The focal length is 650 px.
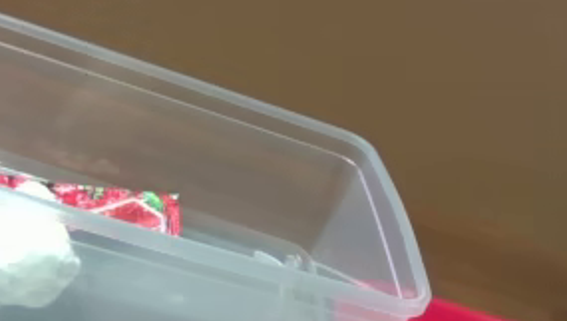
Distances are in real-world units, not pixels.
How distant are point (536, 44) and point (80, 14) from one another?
0.403 meters

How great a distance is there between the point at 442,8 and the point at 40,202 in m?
0.434

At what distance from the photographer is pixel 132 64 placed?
0.403m

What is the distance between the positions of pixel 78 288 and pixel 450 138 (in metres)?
0.450

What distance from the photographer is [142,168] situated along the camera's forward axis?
1.402 ft

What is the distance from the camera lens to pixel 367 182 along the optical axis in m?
0.388

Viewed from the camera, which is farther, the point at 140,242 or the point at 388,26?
the point at 388,26

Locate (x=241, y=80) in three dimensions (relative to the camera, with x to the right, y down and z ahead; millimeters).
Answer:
(-38, -71, 599)

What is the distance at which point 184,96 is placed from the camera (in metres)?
0.408

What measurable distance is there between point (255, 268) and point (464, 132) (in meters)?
0.420

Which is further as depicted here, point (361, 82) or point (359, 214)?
point (361, 82)

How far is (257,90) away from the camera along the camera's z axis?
60.3cm

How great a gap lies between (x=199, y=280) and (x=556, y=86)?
0.468 m

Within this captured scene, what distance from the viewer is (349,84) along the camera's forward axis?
0.604 metres

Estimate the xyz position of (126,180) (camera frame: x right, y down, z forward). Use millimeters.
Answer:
(-105, 14, 431)

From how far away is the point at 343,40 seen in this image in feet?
1.926

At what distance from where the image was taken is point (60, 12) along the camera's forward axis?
1.868 feet

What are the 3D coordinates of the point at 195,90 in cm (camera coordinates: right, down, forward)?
(-5.4, -4.2, 40.6)

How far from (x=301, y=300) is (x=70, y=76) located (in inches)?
8.75

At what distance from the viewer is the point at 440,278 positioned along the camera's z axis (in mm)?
533

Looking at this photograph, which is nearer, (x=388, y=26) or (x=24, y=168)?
(x=24, y=168)

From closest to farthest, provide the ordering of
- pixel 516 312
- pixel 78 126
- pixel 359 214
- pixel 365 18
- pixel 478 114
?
pixel 359 214, pixel 78 126, pixel 516 312, pixel 365 18, pixel 478 114

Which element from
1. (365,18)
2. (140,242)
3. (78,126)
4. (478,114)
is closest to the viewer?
(140,242)
